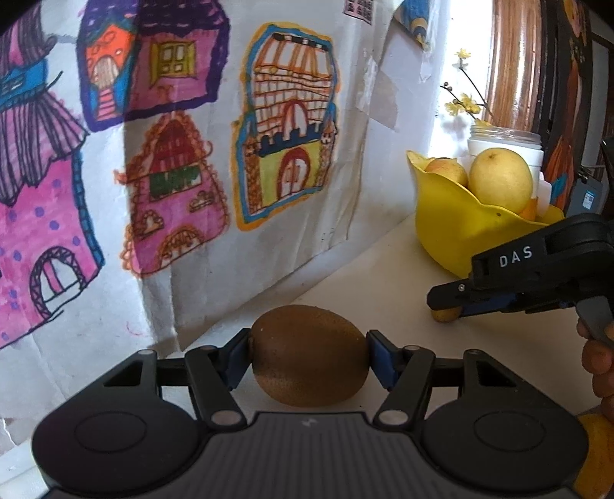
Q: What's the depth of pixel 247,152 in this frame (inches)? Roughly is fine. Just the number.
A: 5
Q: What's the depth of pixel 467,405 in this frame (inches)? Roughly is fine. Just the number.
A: 2
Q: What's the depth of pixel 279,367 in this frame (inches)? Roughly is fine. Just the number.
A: 5
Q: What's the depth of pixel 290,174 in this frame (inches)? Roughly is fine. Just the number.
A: 6
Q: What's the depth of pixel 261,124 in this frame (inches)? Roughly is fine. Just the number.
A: 5
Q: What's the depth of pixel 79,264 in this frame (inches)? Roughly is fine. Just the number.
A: 3
